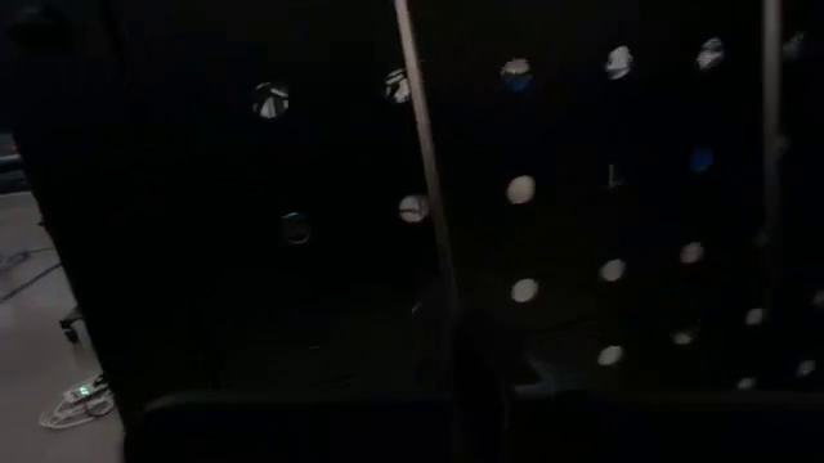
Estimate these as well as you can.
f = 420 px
In the pointing direction, the distance still to close between the jaws and the hanging shaft near x=431, y=167 is 13 millimeters.
The sideways correction needed to align the end effector with the hanging shaft near x=431, y=167 is 6 millimeters to the left.
